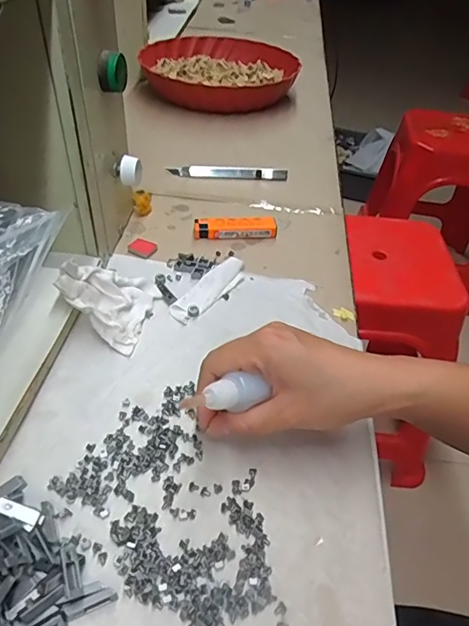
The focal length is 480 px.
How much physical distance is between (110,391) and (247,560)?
0.14m

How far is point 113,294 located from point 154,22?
3.133ft

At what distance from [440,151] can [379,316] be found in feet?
2.32

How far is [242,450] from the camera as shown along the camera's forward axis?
30.4cm

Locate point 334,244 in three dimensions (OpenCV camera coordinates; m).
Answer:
(0.098, -0.067, 0.475)

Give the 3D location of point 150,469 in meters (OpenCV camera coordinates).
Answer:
(-0.051, 0.094, 0.291)

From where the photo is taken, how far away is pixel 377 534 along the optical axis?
10.72 inches

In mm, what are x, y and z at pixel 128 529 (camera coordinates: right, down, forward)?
(-58, 118, 264)

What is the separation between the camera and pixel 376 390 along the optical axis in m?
0.27

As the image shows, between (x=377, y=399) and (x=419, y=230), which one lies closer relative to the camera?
(x=377, y=399)

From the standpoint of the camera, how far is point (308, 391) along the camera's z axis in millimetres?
268

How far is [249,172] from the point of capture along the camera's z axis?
22.28 inches

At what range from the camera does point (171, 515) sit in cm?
27.1

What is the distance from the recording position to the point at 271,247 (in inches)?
18.42

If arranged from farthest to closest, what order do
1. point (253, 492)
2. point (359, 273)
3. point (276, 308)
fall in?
1. point (359, 273)
2. point (276, 308)
3. point (253, 492)

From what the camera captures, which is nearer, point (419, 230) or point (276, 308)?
point (276, 308)

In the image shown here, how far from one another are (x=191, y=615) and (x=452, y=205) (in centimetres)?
170.4

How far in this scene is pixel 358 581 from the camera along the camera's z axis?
0.25m

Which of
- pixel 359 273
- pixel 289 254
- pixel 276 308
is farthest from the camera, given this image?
pixel 359 273

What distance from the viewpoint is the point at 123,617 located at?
235 mm

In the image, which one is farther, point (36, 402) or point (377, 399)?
point (36, 402)

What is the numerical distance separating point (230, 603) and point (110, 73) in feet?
1.17

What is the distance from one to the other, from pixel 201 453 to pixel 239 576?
74 mm
